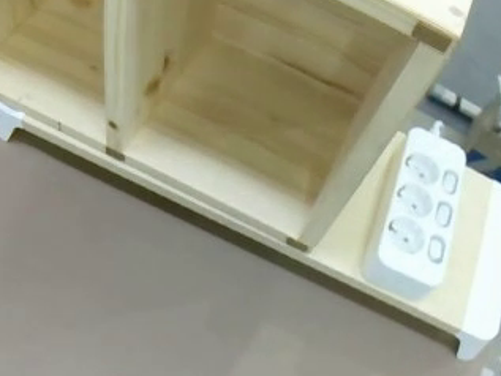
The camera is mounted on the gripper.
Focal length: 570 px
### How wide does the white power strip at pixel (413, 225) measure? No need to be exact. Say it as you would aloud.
three inches

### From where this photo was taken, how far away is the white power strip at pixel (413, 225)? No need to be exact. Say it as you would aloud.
twenty-one inches

